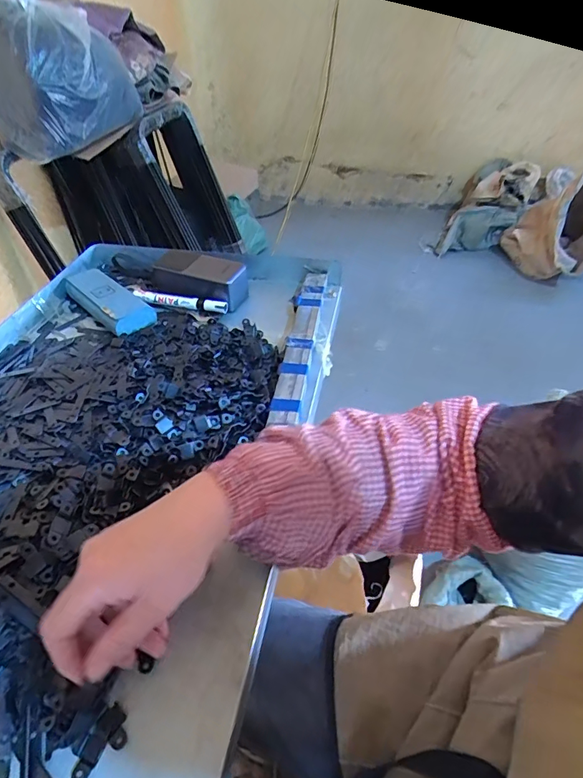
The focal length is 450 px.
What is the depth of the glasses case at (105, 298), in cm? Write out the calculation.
Edge pixels: (70, 275), (144, 328)
True span across the view ≈ 12.8 cm
Apparent span = √((144 - 70)² + (328 - 275)²) = 91 px
Distance = focal length · true span / apparent span = 450 · 12.8 / 91 = 63.3 cm
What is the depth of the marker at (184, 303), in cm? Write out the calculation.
Edge pixels: (133, 294), (228, 309)
True span across the view ≈ 13.2 cm
Apparent span = √((228 - 133)² + (309 - 294)²) = 96 px
Distance = focal length · true span / apparent span = 450 · 13.2 / 96 = 61.9 cm
